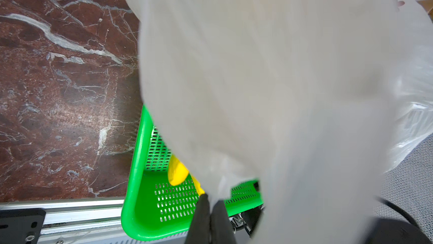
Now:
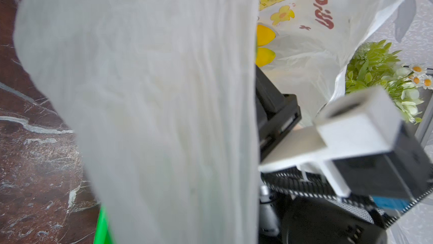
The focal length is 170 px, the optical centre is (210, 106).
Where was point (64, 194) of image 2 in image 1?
[93, 132]
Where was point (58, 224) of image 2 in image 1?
[88, 165]
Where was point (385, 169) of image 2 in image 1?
out of view
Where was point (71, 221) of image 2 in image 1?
[101, 165]
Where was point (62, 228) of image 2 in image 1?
[92, 172]
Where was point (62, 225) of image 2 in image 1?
[92, 168]
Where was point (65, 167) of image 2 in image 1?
[94, 98]
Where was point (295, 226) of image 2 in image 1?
moved
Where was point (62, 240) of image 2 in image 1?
[93, 184]
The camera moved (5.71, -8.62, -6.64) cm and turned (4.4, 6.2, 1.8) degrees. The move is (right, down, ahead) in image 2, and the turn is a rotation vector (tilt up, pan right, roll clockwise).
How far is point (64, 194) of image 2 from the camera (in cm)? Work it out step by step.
Match in image 1: (93, 132)
Lens distortion: small, but non-square pixels can throw off triangulation
Depth ~ 30.5 cm
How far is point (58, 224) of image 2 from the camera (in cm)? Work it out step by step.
Match in image 1: (88, 165)
Lens distortion: small, but non-square pixels can throw off triangulation
Depth ~ 31.2 cm
